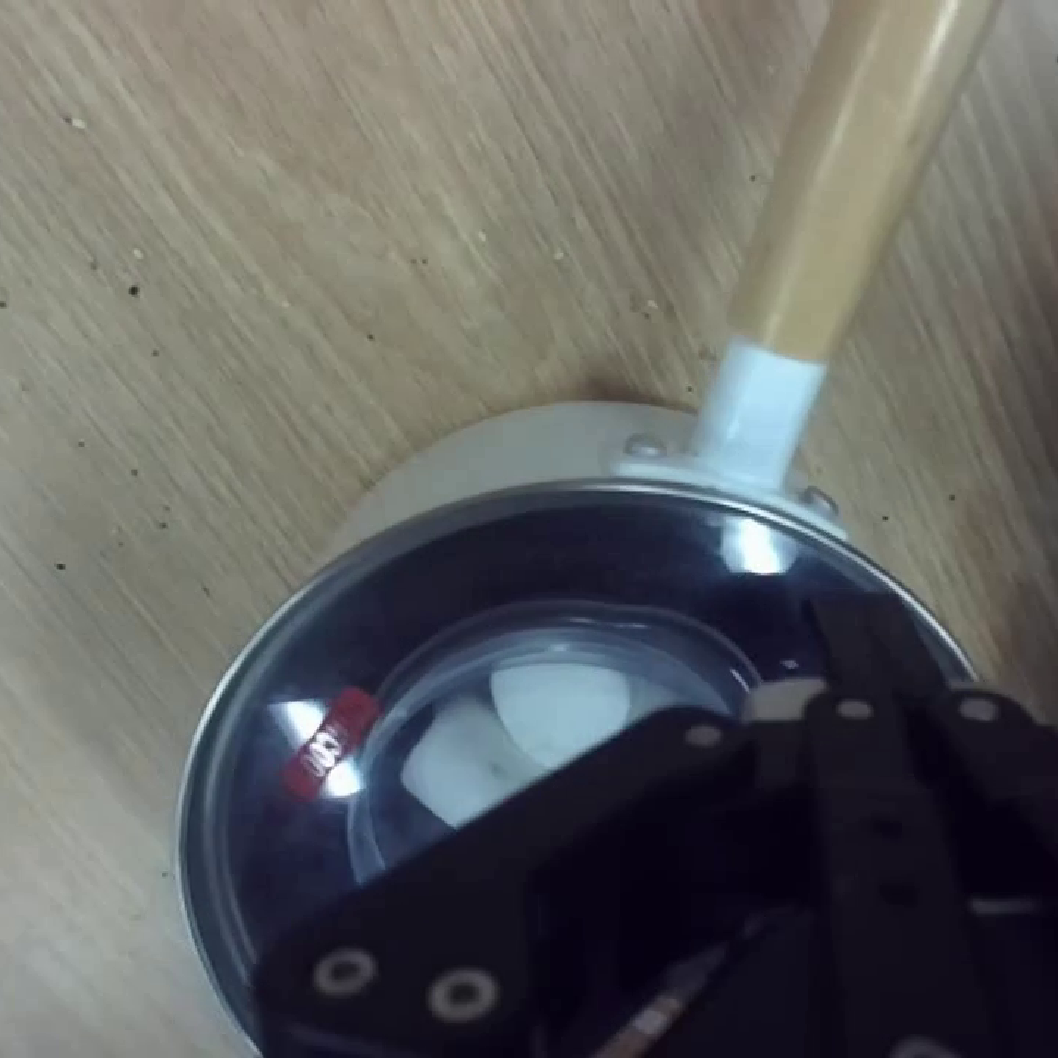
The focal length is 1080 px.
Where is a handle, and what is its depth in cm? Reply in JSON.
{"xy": [898, 46], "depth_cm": 16.9}
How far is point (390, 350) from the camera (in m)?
0.262
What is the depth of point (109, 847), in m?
0.305
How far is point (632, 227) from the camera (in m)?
0.255
